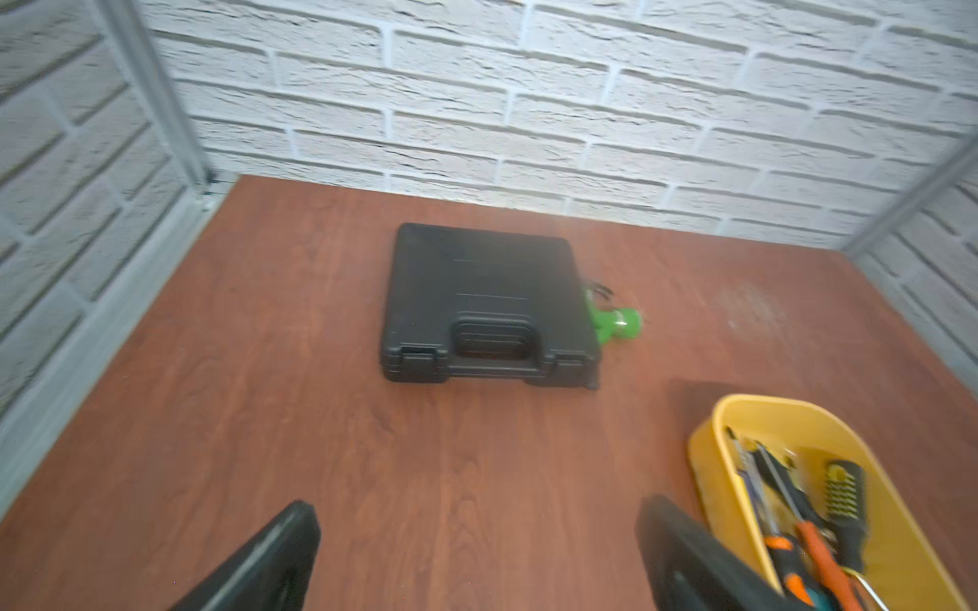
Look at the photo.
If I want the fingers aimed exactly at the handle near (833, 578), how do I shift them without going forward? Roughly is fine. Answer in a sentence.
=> Translate 12 inches right and 9 inches down.
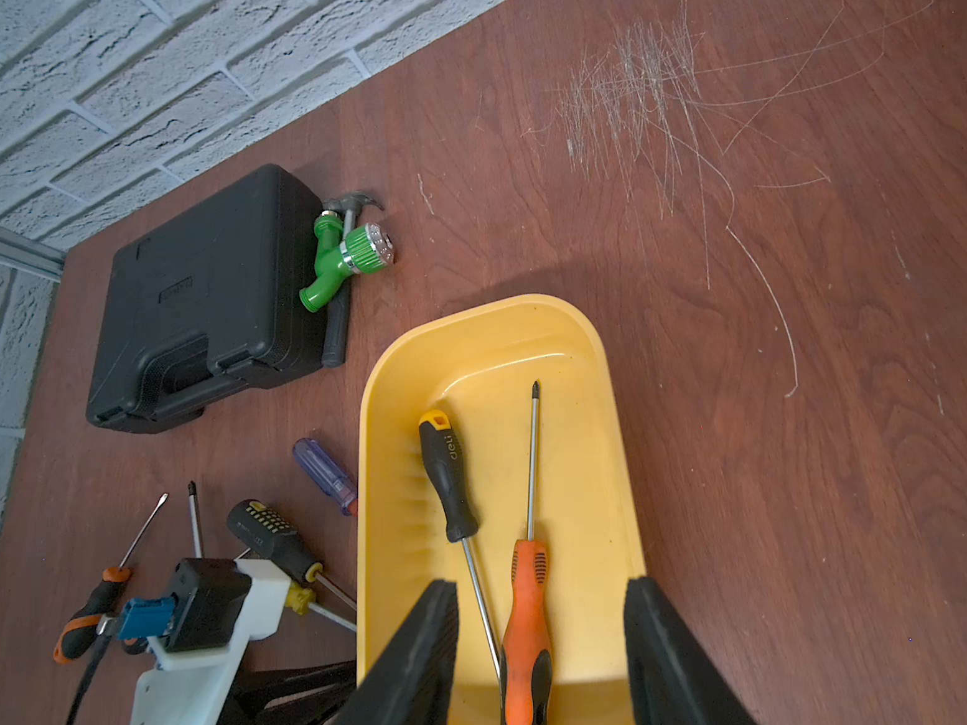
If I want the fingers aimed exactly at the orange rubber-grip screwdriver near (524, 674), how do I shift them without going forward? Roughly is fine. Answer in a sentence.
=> Translate 0 inches left and 7 inches down.
